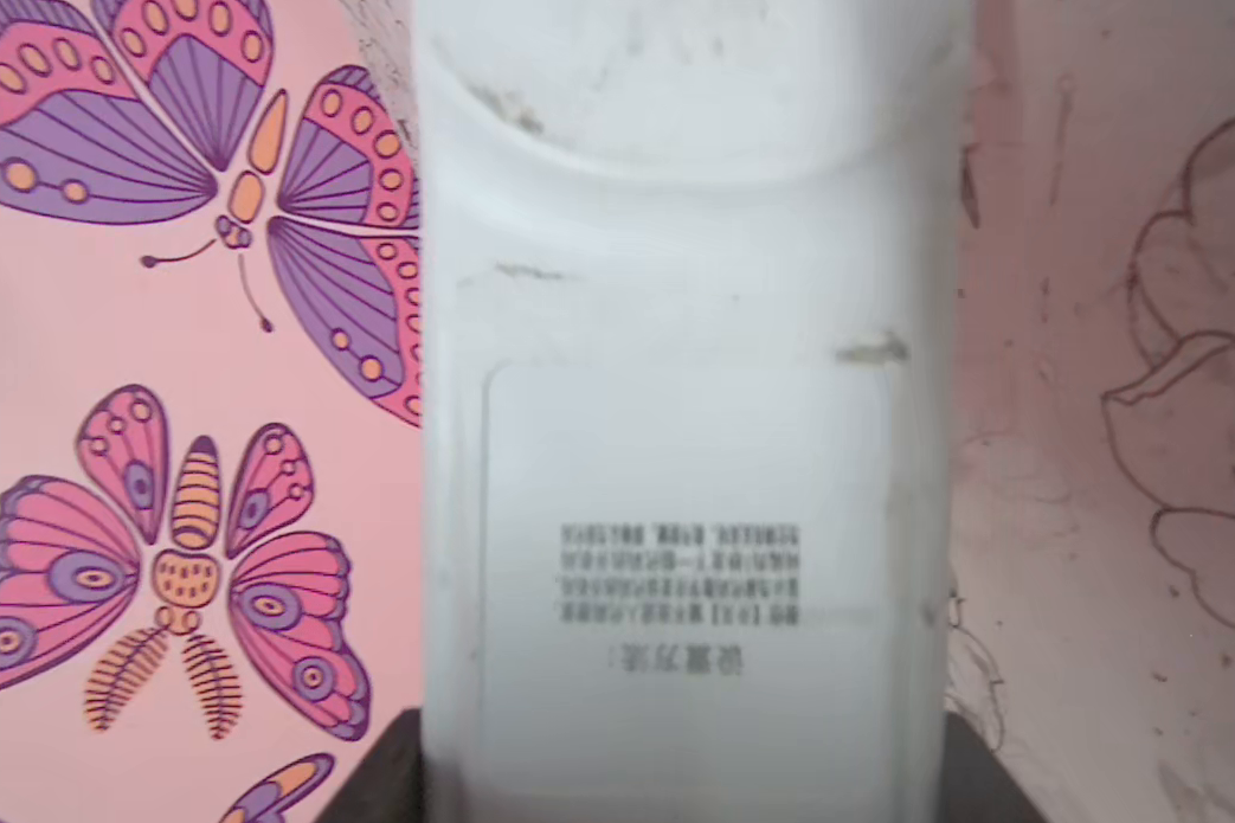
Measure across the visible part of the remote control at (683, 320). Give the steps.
True span ≈ 5.2 cm
Edges: (433, 320), (951, 322)
Span in pixels = √((951 - 433)² + (322 - 320)²) = 518 px
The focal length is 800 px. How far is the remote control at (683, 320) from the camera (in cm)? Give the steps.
Distance from the camera = focal length × true span / span in pixels = 800 × 5.2 / 518 = 8.0 cm
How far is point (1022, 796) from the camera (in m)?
0.076
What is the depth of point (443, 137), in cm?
7.9
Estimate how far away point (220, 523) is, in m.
0.455
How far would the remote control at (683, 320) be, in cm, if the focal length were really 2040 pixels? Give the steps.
Distance from the camera = focal length × true span / span in pixels = 2040 × 5.2 / 518 = 20.5 cm
